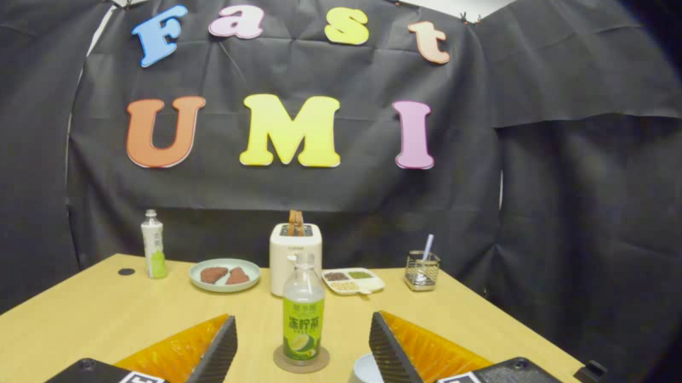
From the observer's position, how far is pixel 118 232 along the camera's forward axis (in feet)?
2.450

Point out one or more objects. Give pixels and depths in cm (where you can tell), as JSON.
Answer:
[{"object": "wire holder", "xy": [422, 269]}, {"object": "juice bottle", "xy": [303, 318], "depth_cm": 33.7}, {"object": "wooden table", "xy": [36, 323]}, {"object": "small divided tray", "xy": [352, 281], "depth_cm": 70.6}, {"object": "plate", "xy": [224, 274], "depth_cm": 67.2}, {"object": "white toaster", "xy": [295, 255]}]

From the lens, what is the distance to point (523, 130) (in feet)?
3.010

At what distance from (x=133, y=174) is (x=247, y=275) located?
598mm

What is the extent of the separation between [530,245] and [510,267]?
0.152 m

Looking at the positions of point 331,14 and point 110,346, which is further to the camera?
point 331,14

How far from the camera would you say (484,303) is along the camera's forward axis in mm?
563

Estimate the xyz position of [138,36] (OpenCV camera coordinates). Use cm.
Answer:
(-84.1, -82.4, 74.3)

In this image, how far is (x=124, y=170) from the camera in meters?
0.756

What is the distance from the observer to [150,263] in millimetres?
571

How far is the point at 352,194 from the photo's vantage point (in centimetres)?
94.3

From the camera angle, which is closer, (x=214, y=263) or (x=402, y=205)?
(x=214, y=263)

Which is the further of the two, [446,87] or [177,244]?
[446,87]

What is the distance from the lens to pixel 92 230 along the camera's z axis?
2.310ft

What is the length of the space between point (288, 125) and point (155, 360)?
923mm

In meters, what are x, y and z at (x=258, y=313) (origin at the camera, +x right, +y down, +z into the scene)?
(-0.168, 0.295, 0.504)

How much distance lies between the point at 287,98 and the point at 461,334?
96.1cm

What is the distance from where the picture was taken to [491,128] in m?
1.063
